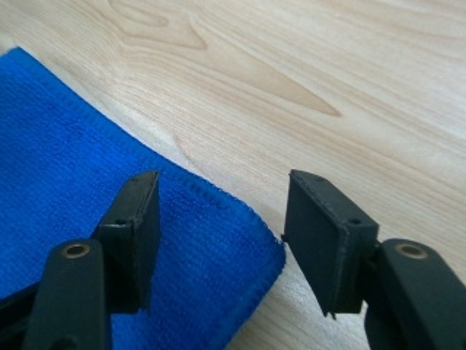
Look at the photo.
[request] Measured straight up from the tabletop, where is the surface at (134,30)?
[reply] 0.0 cm
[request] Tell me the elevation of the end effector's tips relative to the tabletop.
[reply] 1.9 cm
